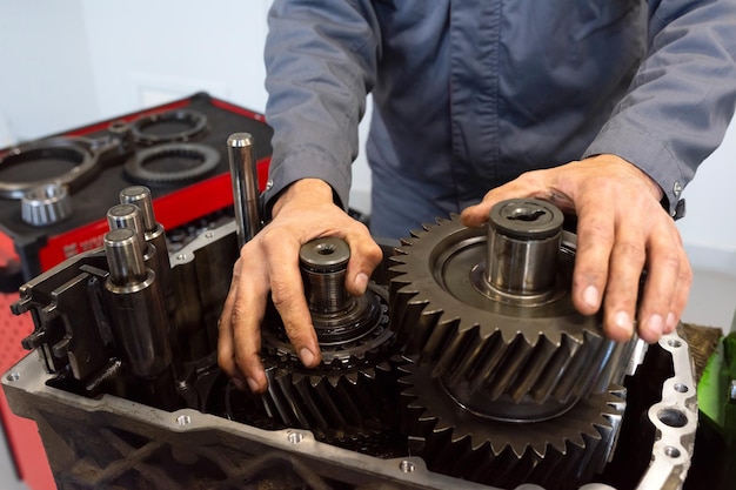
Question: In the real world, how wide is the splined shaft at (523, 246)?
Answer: 47 mm

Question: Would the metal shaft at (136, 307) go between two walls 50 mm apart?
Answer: yes

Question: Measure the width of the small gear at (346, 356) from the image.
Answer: 102 mm

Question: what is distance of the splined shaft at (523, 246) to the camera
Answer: 714 mm

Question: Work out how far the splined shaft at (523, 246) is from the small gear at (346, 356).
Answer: 181 mm

